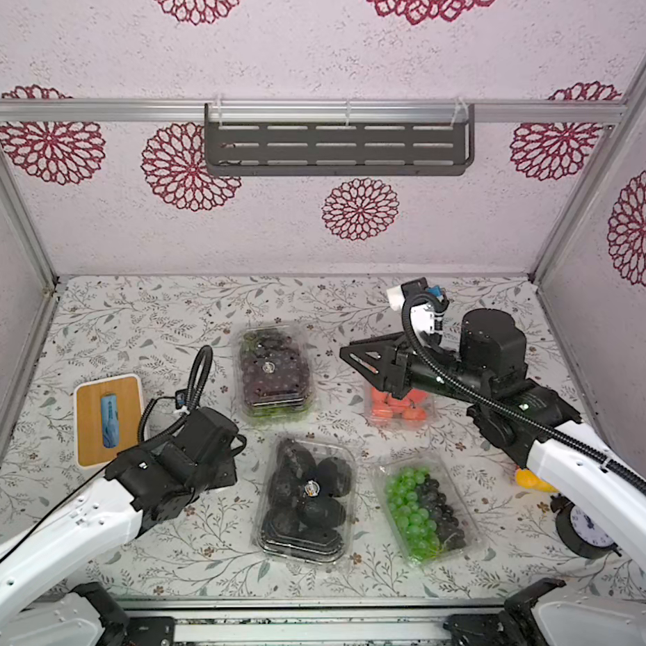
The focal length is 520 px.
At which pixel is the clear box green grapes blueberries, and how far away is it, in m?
(430, 517), 0.832 m
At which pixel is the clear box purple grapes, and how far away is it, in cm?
(275, 366), 96.9 cm
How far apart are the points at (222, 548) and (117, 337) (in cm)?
51.1
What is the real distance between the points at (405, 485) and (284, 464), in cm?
20.5
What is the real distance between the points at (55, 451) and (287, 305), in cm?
56.8
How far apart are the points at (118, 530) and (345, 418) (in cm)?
55.7
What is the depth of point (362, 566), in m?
0.829
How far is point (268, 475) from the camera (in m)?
0.853
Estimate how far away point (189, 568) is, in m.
0.829
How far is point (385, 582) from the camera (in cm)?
81.5
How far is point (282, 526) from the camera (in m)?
0.786
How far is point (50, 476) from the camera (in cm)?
92.5
